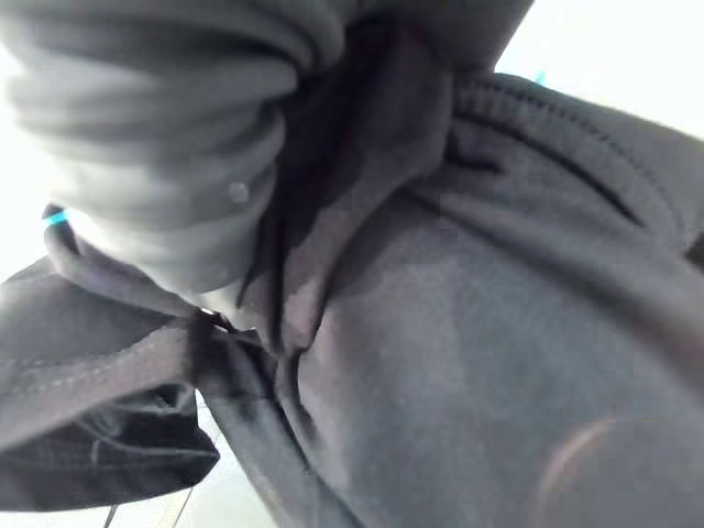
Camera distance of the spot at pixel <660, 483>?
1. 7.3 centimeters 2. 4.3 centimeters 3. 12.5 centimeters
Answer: 1
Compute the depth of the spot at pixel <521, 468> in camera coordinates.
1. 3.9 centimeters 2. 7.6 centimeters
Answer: 2
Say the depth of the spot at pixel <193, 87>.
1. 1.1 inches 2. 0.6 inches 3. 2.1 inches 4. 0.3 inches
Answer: 3
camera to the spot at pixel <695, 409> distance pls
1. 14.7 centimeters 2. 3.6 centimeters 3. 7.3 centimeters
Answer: 3
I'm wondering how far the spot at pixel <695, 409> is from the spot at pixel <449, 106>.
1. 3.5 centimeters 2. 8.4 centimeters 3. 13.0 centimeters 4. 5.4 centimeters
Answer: 2
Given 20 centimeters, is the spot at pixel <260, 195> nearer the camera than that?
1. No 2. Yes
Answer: 2
